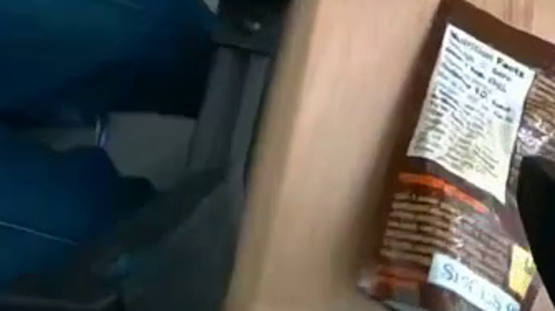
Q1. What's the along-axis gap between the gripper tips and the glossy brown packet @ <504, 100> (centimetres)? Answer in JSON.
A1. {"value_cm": 9.9}

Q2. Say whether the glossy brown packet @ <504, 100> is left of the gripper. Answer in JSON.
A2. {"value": false}

